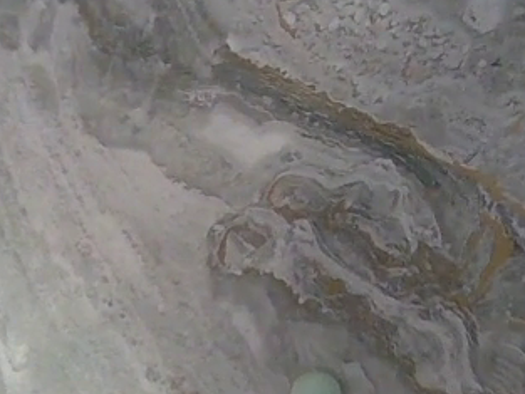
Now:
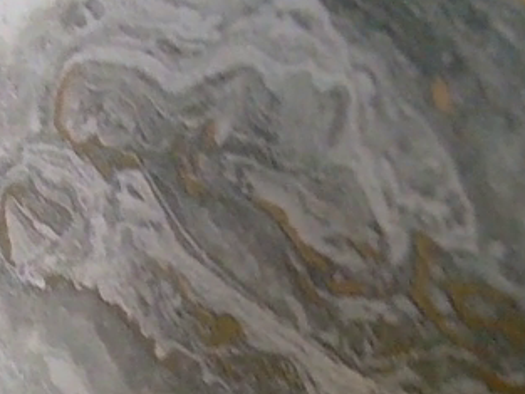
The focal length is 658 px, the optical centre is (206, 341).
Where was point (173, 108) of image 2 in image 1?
[328, 194]
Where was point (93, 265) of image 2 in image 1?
[272, 261]
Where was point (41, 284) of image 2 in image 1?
[239, 273]
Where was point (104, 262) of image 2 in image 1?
[279, 259]
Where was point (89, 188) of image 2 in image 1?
[279, 226]
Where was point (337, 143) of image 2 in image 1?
[394, 209]
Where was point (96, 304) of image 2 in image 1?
[270, 280]
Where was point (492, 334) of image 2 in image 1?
[445, 277]
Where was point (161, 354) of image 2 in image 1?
[302, 301]
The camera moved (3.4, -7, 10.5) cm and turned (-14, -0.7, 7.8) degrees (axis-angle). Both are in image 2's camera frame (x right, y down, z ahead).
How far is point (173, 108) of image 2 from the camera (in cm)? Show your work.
Same point in image 1: (328, 194)
Lens distortion: small
Without the rotation = (328, 194) rotated by (14, 0.7, -7.8) degrees = (313, -7)
Disparity in x = 313 - 173 = 140 px
Pixels from centre = 313 - 206 = 107 px
Depth = (focal length × move right - pixels from centre × move ahead) / disparity = (658 × 3.4 - 107 × 10.5) / 140 = (2237.2 - 1123.5) / 140 = 1113.7 / 140 = 8.0 cm
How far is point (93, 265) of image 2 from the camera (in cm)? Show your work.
Same point in image 1: (272, 261)
Lens distortion: small
Without the rotation = (272, 261) rotated by (14, 0.7, -7.8) degrees = (261, 80)
Disparity in y = 80 - 265 = -185 px
Pixels from centre = 80 - 341 = -261 px
Depth = (focal length × move down - pixels from centre × move ahead) / disparity = (658 × (-7) - (-261) × 10.5) / (-185) = (-4606 - (-2740.5)) / (-185) = -1865.5 / (-185) = 10.1 cm
